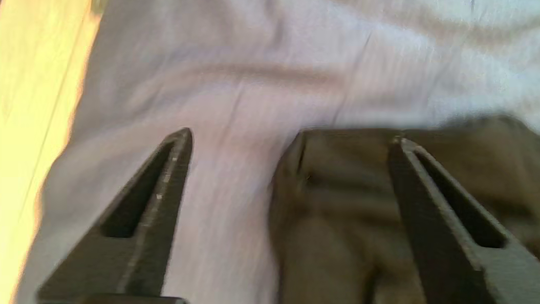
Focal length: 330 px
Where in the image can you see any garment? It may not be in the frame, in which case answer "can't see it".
(345, 210)

